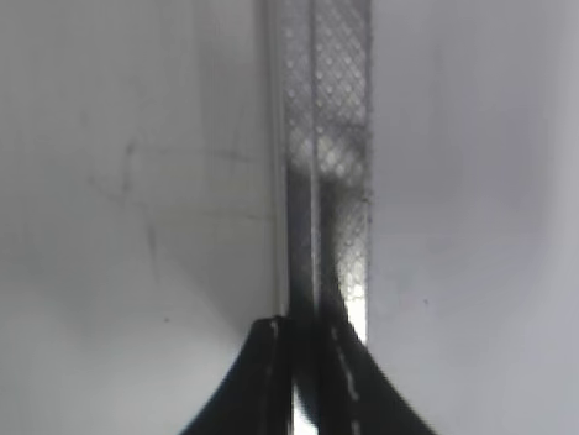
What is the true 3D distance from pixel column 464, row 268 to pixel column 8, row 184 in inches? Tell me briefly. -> Approximately 3.6 inches.
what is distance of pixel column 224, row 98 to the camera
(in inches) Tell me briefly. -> Roughly 4.2 inches from the viewpoint.
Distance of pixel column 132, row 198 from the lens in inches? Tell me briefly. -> 4.4 inches, roughly.
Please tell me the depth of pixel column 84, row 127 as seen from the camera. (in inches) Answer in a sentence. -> The camera is 4.4 inches from pixel column 84, row 127.
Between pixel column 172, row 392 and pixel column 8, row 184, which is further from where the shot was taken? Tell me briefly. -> Pixel column 172, row 392, by depth.
